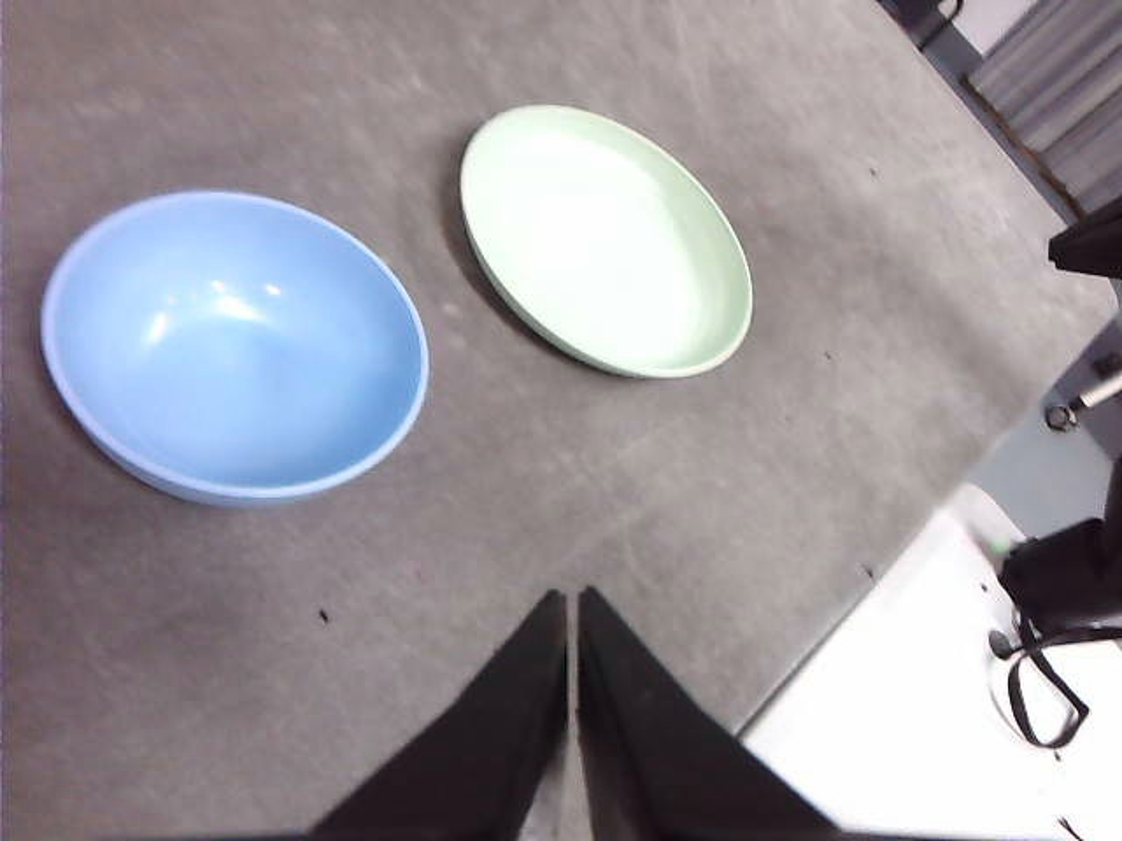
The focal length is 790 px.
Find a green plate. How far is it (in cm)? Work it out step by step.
Pixel: (598, 237)
Endpoints: (485, 124), (721, 361)
Size in pixels = √((721 − 485)² + (361 − 124)²) = 334 px
Actual size ≈ 19.8 cm
Depth = focal length × actual size ÷ size in pixels = 790 × 19.8 ÷ 334 = 46.8 cm
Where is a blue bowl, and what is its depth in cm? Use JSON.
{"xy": [235, 349], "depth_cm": 34.7}
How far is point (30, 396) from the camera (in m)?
0.309
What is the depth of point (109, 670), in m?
0.280
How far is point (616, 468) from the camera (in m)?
0.428
